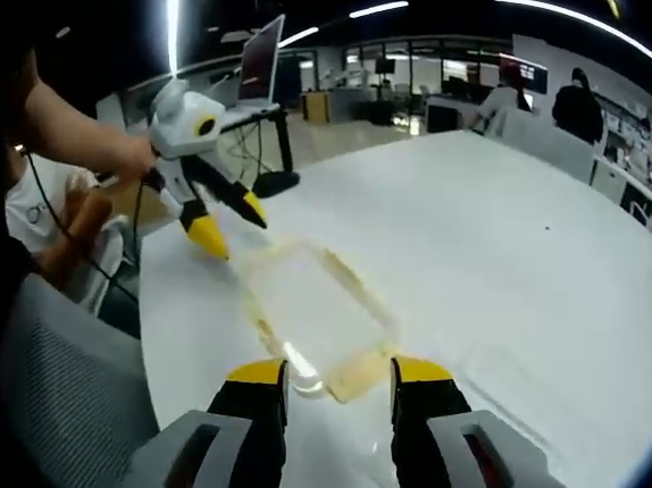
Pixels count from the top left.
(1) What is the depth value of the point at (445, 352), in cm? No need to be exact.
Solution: I'd say 18 centimeters.
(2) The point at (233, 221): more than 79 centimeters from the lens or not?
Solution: no
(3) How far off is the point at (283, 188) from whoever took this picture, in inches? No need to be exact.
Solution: Close to 18 inches.
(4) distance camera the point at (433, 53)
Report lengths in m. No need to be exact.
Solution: About 3.50 meters from the camera.
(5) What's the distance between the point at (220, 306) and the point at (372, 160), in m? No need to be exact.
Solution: Around 0.47 meters.
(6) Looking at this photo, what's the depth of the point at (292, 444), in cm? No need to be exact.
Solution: Maybe 13 centimeters.
